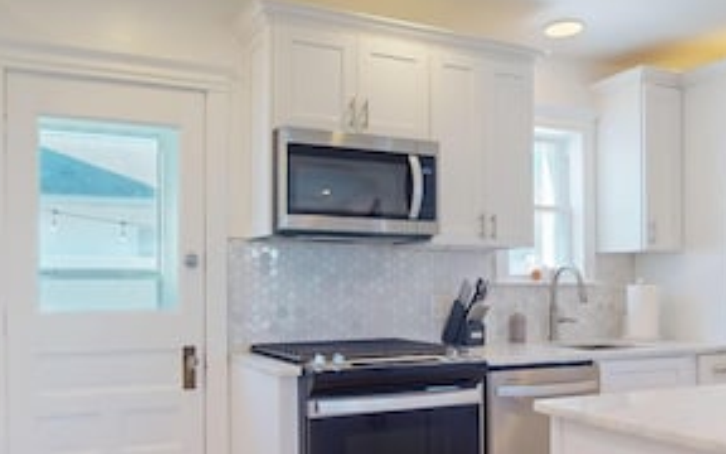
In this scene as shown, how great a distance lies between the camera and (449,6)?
3520mm

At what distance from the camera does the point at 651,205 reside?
13.3 ft

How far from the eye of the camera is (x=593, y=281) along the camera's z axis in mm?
4259

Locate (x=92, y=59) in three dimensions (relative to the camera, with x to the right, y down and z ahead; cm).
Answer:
(-114, -70, 299)

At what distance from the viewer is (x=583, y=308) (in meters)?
4.20

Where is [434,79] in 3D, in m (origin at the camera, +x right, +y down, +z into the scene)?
(0.33, -0.68, 3.39)

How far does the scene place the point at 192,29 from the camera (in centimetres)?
319

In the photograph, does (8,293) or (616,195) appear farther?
(616,195)

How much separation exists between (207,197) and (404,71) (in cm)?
106

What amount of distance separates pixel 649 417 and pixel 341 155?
1.78m

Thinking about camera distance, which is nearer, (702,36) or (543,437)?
(543,437)

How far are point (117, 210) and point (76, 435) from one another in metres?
0.96

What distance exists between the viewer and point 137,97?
121 inches

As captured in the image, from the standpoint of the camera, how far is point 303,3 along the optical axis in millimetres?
3174

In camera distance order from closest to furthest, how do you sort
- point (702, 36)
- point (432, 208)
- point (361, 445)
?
1. point (361, 445)
2. point (432, 208)
3. point (702, 36)

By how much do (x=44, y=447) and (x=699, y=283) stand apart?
11.5 ft

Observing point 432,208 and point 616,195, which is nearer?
point 432,208

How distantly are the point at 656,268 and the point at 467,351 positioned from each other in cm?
181

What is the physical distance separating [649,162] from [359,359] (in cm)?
229

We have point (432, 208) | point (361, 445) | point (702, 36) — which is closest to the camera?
point (361, 445)

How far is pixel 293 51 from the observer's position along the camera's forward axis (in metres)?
3.06

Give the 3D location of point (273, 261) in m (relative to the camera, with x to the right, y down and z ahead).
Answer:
(-0.42, 0.16, 3.29)

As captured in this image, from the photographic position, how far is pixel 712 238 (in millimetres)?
4016
